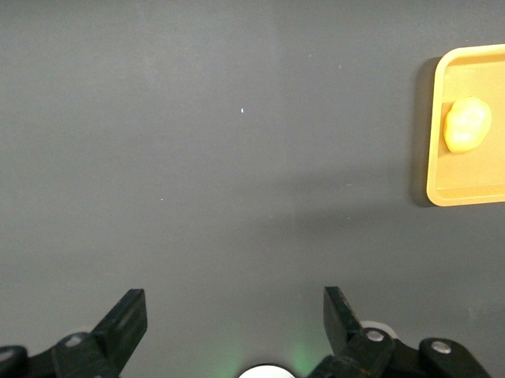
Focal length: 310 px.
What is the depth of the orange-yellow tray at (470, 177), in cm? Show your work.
Physical size ≈ 25.8 cm
Edge pixels: (465, 47), (465, 204)
Size in pixels = 204 - 47 = 157 px
Distance = focal length * physical size / size in pixels = 310 * 25.8 / 157 = 50.9 cm
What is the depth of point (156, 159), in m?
0.529
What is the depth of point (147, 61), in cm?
48.8
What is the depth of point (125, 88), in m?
0.498
